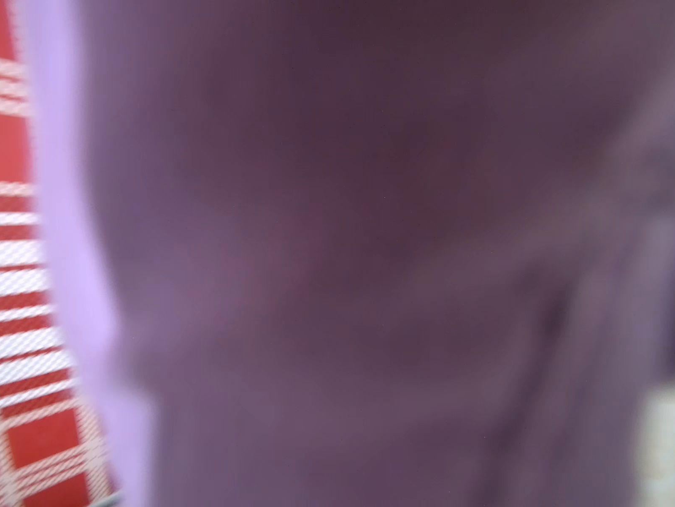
Question: Taking the point at (x=389, y=450) as the reference, how far behind it is the point at (x=28, y=486) in depth? I need it in cm. Round it.
Answer: 33

Question: What distance is there between the point at (x=28, y=486) and the point at (x=15, y=49)? I need it in cm. Round it.
Answer: 53

Question: The point at (x=335, y=479) vs the point at (x=44, y=311): is the first one nearer the camera? Return a boolean.
Answer: True

Question: How much farther away does the point at (x=10, y=345) sit than the point at (x=330, y=397)? I need it in cm. Round it.
Answer: 28

Question: From where this photo was taken, how far away is the point at (x=15, y=49)? I need it in cm. Round it.
Answer: 29

Question: How much distance lies between the point at (x=335, y=479) and the point at (x=44, y=311), point to point? I need it in cm. Round it.
Answer: 48

